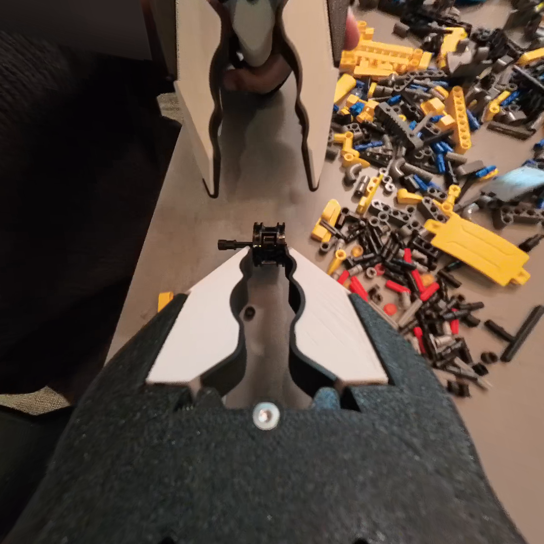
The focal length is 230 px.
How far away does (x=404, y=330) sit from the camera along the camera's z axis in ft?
0.49

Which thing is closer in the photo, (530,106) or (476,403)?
(476,403)

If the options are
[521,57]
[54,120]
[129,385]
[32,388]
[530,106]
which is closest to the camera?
[129,385]

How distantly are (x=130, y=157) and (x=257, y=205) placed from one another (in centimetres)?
14.6

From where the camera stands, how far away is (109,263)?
211 millimetres

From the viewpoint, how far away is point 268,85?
7.47 inches

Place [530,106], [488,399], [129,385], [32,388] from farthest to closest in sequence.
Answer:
[32,388]
[530,106]
[488,399]
[129,385]

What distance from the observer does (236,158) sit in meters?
0.21

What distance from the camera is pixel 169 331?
0.08m

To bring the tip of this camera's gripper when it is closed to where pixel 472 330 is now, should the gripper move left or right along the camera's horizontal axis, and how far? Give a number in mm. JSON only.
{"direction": "right", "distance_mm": 133}

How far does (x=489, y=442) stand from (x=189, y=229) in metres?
0.24

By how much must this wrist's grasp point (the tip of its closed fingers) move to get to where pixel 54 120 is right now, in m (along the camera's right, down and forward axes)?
(-0.157, -0.095, 0.012)

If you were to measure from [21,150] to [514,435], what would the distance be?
35.1cm

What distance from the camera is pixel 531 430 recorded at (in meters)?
0.13

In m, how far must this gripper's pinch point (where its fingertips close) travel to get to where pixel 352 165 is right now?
0.11

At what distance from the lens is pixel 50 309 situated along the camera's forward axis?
0.19 meters

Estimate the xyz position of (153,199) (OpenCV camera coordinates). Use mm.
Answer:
(-124, -75, 237)

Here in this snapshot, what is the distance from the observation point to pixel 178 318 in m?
0.08

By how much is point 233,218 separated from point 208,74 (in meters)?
0.09

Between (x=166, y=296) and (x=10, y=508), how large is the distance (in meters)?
0.25

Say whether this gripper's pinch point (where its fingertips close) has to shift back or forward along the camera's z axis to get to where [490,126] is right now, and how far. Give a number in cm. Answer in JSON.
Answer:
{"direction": "forward", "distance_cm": 4.6}

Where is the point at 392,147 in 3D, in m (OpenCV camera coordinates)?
(0.106, -0.110, 0.201)

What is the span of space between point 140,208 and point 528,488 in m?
0.34

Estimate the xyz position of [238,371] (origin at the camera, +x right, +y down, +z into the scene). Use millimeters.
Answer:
(-11, 32, 72)

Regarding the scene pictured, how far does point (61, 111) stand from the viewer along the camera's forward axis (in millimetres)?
168
